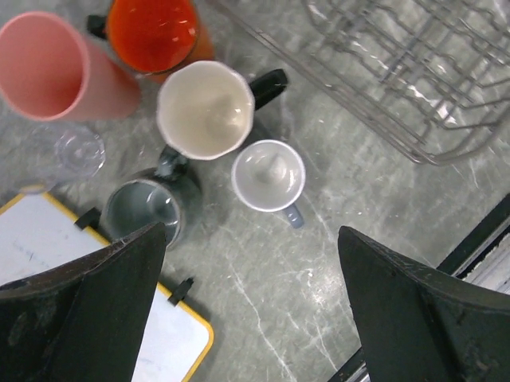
To be in line with the pink tumbler at column 44, row 67, the fingertips should slide 20cm to the left.
The orange mug at column 152, row 28 is located 31cm from the end effector's fingertips.
Counting only the direction the gripper points, the dark grey mug at column 144, row 211 is ahead of the jaw tips by 15cm.
Compared with the fingertips, the dark grey mug at column 144, row 211 sits off to the side by 14cm to the left.
The gripper's remaining advance to be level with the light grey mug at column 269, row 175 is 18cm.
Aligning the TCP with the light grey mug at column 269, row 175 requires a shift to the right.
